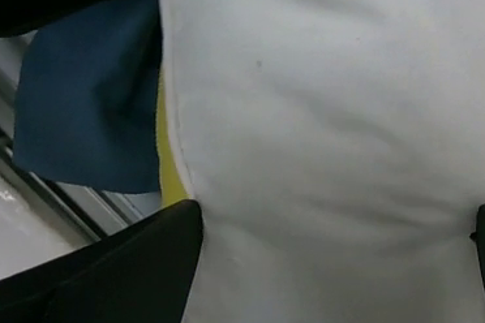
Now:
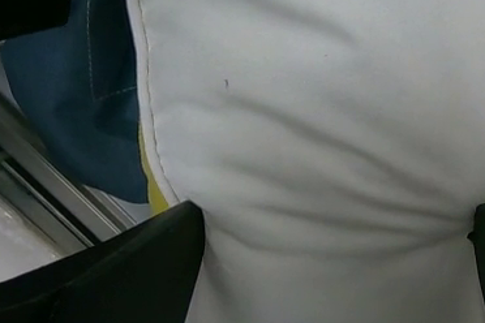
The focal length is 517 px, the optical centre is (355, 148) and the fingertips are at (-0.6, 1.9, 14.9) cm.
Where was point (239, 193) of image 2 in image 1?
[258, 180]
